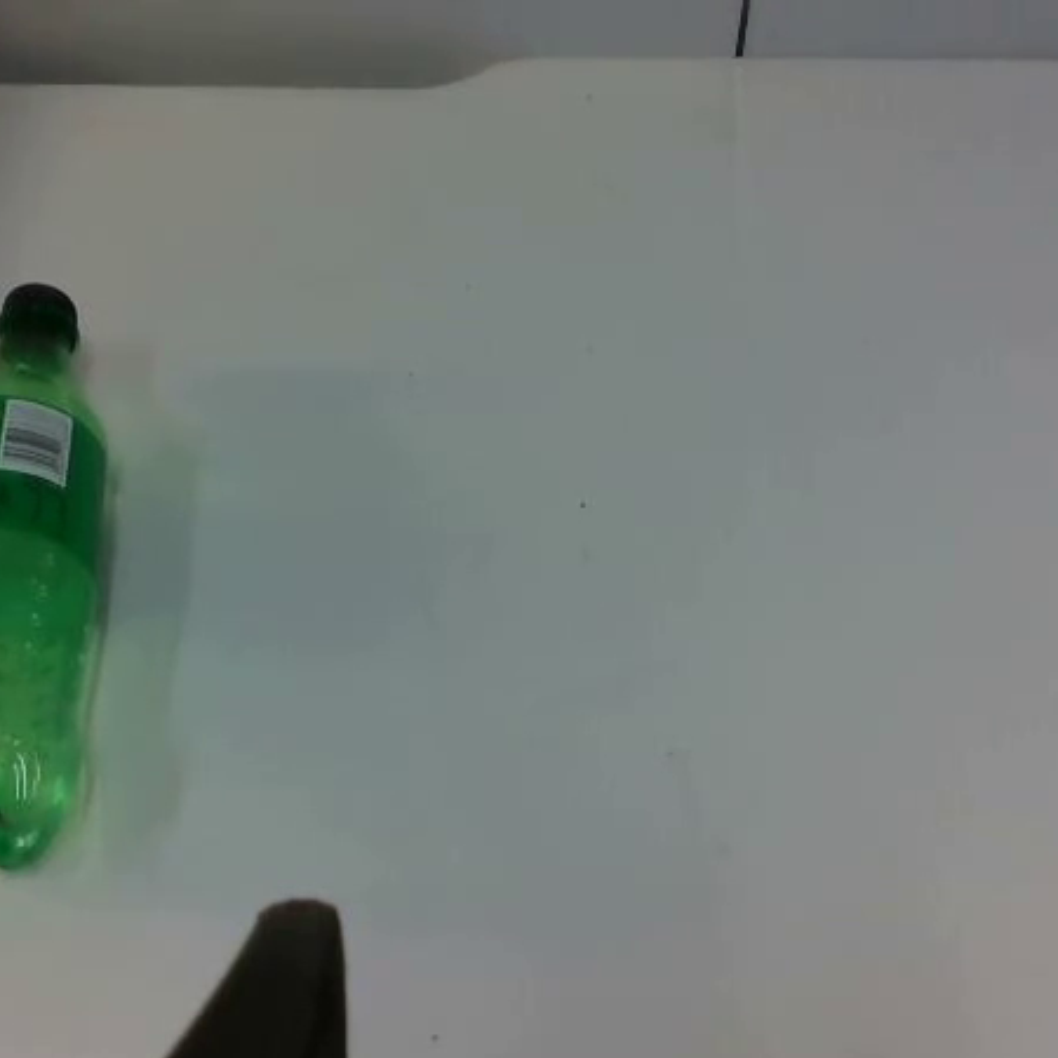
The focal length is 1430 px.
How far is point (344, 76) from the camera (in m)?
0.746
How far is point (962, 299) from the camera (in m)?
0.596
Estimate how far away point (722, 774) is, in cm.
45.5
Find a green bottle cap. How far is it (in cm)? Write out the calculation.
Location: (36, 306)
Opposite edges: (3, 307), (75, 319)
Apparent span = sqrt((75 - 3)^2 + (319 - 307)^2) = 73 px
Physical span: about 2.7 cm
Distance from the camera = focal length * physical span / apparent span = 1430 * 2.7 / 73 = 52.9 cm
